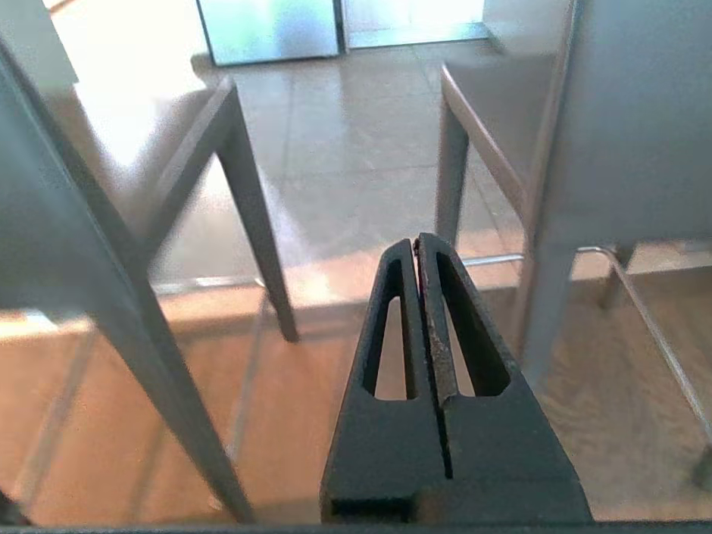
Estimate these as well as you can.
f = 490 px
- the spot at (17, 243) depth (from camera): 369 millimeters
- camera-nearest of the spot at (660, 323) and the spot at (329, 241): The spot at (660, 323)
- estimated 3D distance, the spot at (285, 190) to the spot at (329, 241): 311 millimeters
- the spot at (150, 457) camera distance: 904 millimeters
